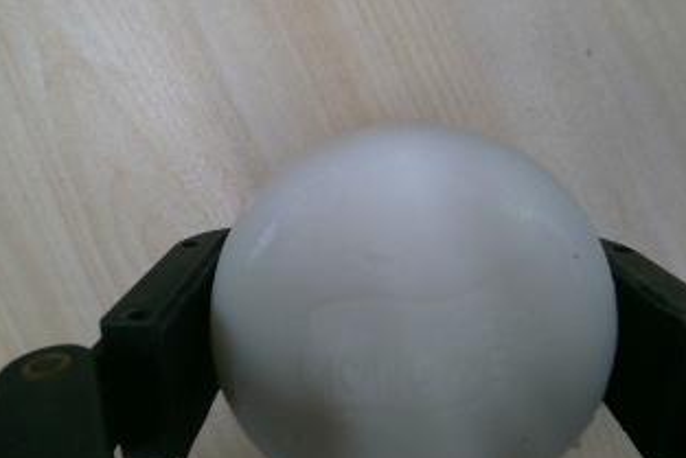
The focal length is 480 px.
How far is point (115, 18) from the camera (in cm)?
11.9
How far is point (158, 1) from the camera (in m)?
0.118
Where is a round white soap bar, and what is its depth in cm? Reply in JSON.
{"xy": [413, 296], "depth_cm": 6.6}
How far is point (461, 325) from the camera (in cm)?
6.6
